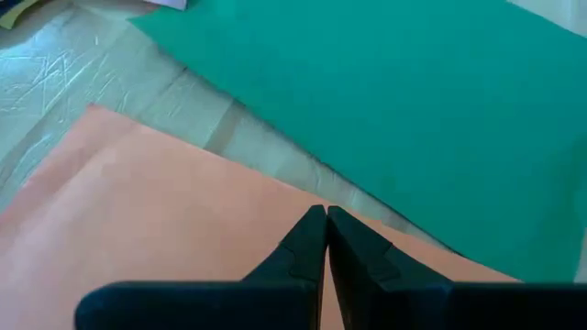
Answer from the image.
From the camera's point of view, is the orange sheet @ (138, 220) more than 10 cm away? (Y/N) Y
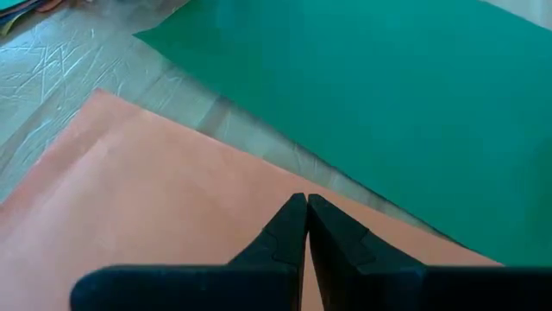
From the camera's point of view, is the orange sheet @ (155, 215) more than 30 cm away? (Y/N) N
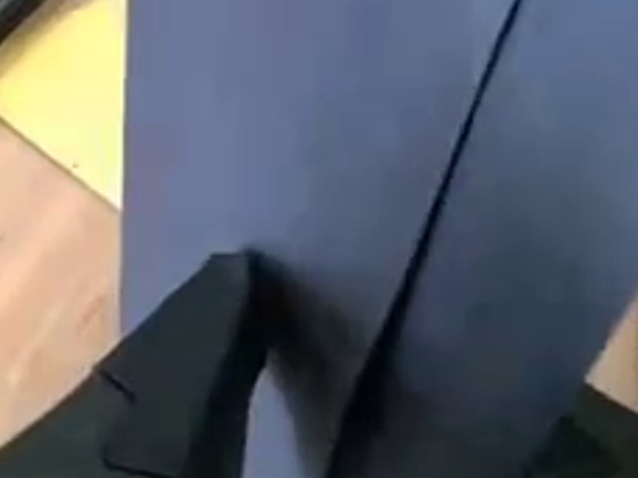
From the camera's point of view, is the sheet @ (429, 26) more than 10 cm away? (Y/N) N
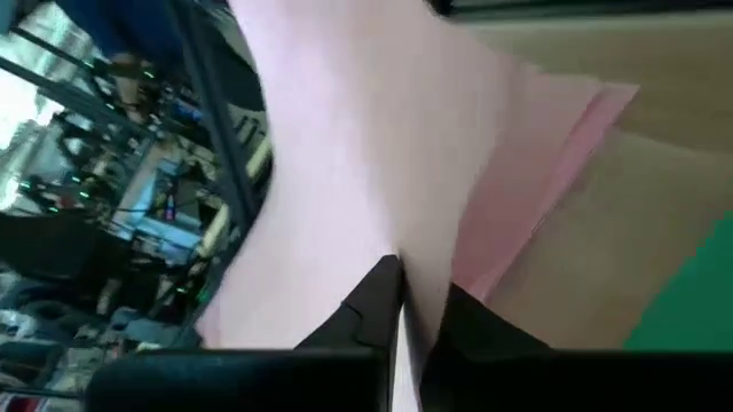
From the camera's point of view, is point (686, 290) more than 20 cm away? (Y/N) N
